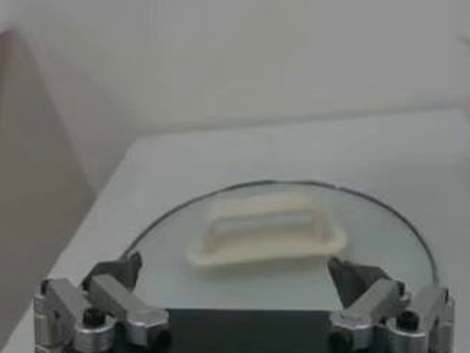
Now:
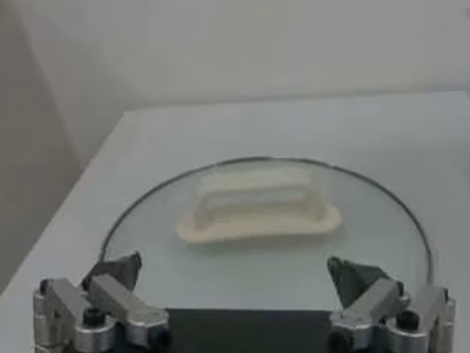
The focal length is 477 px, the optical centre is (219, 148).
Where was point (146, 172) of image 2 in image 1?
[157, 199]
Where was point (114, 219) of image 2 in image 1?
[127, 246]
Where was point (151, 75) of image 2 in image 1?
[159, 103]
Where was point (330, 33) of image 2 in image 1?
[332, 57]
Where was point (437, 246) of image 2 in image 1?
[443, 264]
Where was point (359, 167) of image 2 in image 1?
[365, 187]
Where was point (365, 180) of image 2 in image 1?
[371, 200]
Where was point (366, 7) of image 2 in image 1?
[366, 30]
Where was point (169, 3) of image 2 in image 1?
[175, 33]
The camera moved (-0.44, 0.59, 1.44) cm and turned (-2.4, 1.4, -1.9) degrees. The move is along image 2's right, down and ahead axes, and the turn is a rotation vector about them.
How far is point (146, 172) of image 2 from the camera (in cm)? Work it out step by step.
Match in image 1: (157, 199)
Lens distortion: small
Without the rotation = (157, 199) rotated by (2.4, -1.4, 1.9) degrees = (144, 177)
Parallax in y = 177 - 172 = 5 px, too small to triangulate
Depth ≈ 55.8 cm
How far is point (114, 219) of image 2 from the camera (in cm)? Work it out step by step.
Match in image 1: (127, 246)
Lens distortion: small
Without the rotation = (127, 246) rotated by (2.4, -1.4, 1.9) degrees = (113, 223)
Parallax in y = 223 - 219 = 4 px, too small to triangulate
Depth ≈ 48.7 cm
